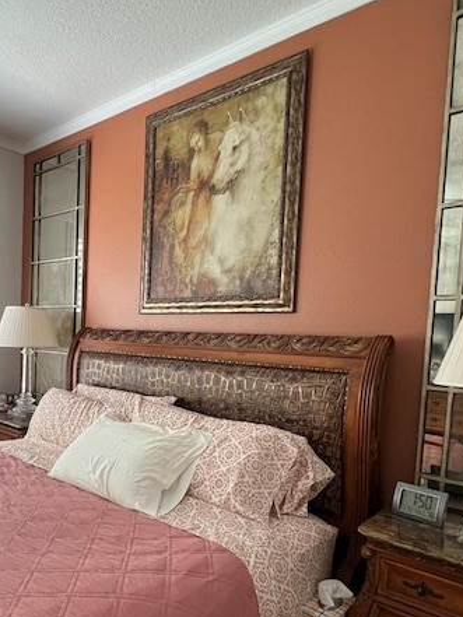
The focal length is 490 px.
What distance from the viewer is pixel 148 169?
120 inches

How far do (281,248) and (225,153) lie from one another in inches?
25.2

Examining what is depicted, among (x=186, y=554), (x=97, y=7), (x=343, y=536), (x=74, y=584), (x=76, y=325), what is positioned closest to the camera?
(x=74, y=584)

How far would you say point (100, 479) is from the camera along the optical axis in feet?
6.22

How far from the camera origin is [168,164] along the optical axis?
2.96 m

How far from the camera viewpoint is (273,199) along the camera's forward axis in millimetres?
2549

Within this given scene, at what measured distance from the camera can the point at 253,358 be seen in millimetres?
2365

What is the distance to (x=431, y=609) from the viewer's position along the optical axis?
1.49 meters

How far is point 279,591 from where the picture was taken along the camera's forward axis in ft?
5.12

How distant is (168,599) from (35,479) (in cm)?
109

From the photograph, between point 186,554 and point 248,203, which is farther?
point 248,203

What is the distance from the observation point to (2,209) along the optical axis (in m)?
3.72

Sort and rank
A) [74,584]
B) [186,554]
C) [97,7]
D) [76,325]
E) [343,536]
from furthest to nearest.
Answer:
[76,325]
[97,7]
[343,536]
[186,554]
[74,584]

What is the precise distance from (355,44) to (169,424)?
1.86m

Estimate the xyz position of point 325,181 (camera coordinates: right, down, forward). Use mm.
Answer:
(391, -552, 2421)

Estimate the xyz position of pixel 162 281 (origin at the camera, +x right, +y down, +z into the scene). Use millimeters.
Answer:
(-430, -139, 2906)

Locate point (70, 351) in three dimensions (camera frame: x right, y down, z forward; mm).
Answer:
(-1122, 310, 3196)

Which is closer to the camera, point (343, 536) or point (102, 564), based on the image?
point (102, 564)

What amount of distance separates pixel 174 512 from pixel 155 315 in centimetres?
140

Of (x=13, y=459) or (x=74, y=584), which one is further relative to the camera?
(x=13, y=459)

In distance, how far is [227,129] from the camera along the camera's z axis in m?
2.74

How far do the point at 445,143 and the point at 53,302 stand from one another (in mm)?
2649

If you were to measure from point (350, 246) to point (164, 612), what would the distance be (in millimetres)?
1692
